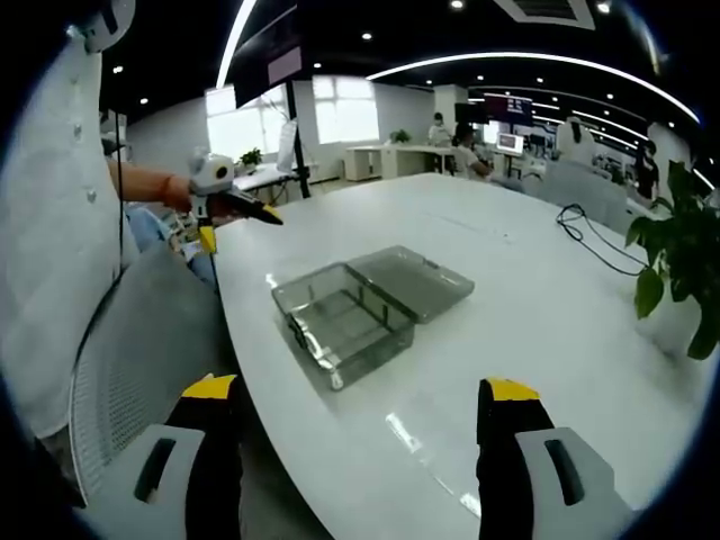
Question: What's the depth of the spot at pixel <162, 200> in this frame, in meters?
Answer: 0.319

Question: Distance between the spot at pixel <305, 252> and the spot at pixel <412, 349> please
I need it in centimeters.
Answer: 32.7

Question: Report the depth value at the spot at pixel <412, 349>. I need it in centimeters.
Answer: 26.6

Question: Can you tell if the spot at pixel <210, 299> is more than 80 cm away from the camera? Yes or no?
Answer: no

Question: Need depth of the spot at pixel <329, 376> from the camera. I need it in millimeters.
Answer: 215

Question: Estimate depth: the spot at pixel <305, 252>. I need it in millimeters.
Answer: 503

